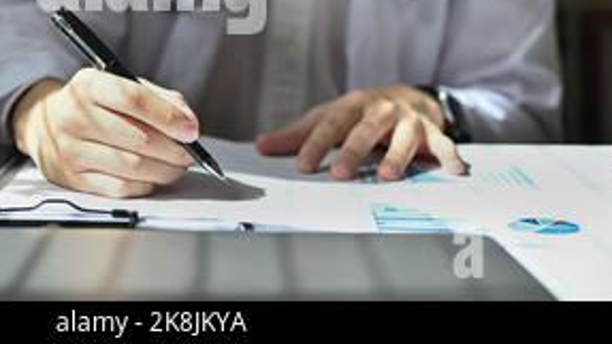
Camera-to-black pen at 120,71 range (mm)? About 1174 mm.
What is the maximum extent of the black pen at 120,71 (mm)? It's 151 mm long.
